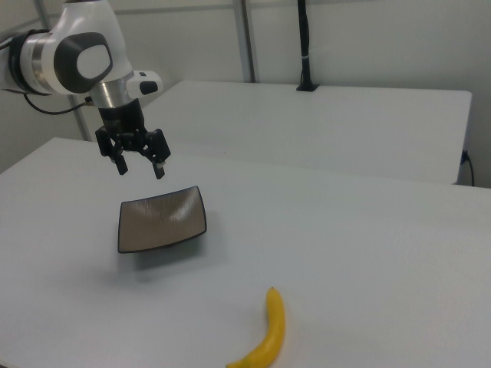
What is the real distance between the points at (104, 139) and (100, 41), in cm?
24.1
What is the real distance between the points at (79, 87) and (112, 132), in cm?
15.1
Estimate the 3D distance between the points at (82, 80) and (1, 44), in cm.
15.1
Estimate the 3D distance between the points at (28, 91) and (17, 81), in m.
0.026
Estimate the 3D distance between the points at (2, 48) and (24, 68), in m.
0.053
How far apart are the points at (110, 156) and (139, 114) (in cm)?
12.7
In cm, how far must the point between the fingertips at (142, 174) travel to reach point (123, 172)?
4.5
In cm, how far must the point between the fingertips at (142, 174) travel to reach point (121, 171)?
4.6
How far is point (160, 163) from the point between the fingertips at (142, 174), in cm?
6.1
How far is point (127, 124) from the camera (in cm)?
86.1
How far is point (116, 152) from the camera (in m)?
0.927
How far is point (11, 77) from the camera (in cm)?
74.4
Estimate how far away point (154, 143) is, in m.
0.879
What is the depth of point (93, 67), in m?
0.734
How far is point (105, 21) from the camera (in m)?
0.766
